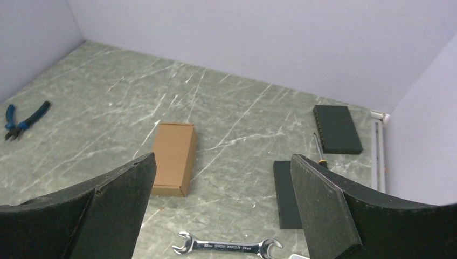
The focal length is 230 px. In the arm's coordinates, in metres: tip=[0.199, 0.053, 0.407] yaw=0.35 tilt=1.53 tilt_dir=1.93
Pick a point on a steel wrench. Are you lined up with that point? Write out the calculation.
Steel wrench: at (257, 248)
Going straight down, the gripper lands: below the picture
Offset right in the picture ≈ 0.053 m
Offset up in the picture ≈ 0.023 m
Picture right, in the arm's axes = (cos(yaw), sin(yaw)) = (cos(0.35), sin(0.35)) = (0.939, 0.343)
Picture up, in the arm's axes = (-sin(yaw), cos(yaw)) = (-0.343, 0.939)
Move = offset right × picture right + offset up × picture up = 0.053 × (0.939, 0.343) + 0.023 × (-0.343, 0.939) = (0.042, 0.040) m
Goal = tip + move = (0.199, 0.053) + (0.042, 0.040) = (0.241, 0.093) m
Length of the move = √(0.042² + 0.040²) = 0.058 m
Lined up (within 0.02 m)? 0.058 ≥ 0.02, so no
